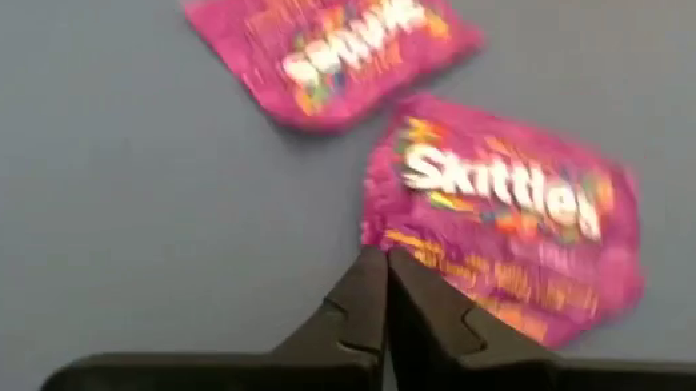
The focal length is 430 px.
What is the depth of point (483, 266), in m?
0.115
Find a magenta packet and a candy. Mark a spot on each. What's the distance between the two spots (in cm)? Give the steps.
Magenta packet: pixel (498, 199), depth ≈ 12.1 cm
Candy: pixel (328, 32), depth ≈ 15.1 cm
Offset across the image ≈ 7.5 cm
Depth offset = 15.1 - 12.1 = 3.0 cm
Straight-line distance = √(offset across the image² + depth offset²) = √(7.5² + 3.0²) = 8.1 cm
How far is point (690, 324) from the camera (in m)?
0.115
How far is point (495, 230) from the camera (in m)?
0.118
